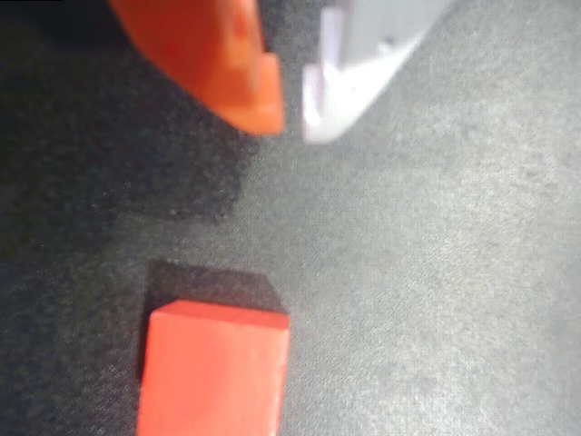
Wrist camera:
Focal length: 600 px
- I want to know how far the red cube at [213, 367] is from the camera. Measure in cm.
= 4.9
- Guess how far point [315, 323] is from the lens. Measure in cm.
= 5.7
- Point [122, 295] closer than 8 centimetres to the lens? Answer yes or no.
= yes
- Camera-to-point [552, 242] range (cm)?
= 5.6
